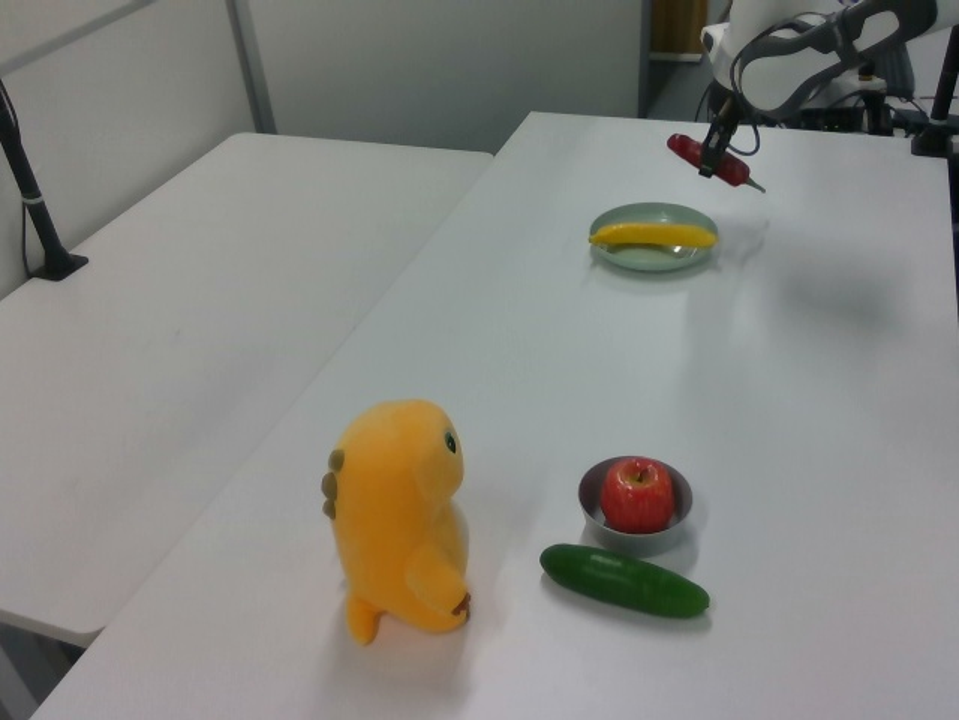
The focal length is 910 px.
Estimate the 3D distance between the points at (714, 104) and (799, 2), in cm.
20.3
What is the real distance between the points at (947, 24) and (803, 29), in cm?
18.1
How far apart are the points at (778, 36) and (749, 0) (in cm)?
8.0
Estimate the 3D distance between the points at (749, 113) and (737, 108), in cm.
2.4
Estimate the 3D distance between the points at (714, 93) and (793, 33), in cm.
20.0
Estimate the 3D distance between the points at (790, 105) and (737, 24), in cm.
15.4
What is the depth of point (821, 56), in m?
1.067
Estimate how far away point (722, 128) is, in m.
1.348
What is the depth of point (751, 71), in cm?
113.3
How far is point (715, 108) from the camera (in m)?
1.331
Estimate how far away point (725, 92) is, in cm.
130.1
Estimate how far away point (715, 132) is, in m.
1.350
